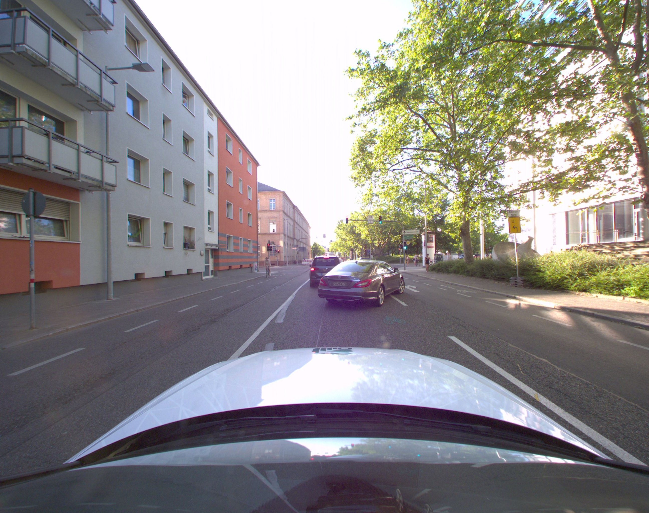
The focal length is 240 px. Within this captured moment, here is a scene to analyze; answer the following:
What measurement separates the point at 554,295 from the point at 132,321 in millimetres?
13150

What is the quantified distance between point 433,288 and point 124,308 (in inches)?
485

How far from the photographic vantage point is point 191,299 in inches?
386

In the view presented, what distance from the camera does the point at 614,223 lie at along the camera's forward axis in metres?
18.9

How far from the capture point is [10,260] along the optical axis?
6423 mm

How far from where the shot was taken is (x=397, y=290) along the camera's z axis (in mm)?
9770

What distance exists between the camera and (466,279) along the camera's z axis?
47.5ft

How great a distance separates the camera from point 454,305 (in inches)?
296

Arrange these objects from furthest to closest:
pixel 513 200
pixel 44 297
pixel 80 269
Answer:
1. pixel 513 200
2. pixel 80 269
3. pixel 44 297

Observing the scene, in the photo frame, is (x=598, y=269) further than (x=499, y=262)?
No

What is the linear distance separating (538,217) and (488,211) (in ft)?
22.8

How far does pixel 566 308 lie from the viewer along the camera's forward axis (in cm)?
703

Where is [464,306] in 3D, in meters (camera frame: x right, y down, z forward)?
(4.13, 1.54, 7.40)

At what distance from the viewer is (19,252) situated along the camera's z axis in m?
6.61

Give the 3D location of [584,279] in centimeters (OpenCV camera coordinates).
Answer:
(909, 85, 863)

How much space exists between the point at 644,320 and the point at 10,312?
15.6 metres

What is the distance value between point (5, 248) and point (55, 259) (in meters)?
1.18

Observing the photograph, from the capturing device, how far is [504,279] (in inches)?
501

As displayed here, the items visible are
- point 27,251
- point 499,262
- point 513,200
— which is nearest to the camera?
point 27,251

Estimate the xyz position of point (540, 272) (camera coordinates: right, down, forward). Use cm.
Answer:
(877, 73, 1006)

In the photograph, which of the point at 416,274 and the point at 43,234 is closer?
the point at 43,234

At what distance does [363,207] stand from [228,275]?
35527 millimetres

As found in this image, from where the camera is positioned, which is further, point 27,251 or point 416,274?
point 416,274
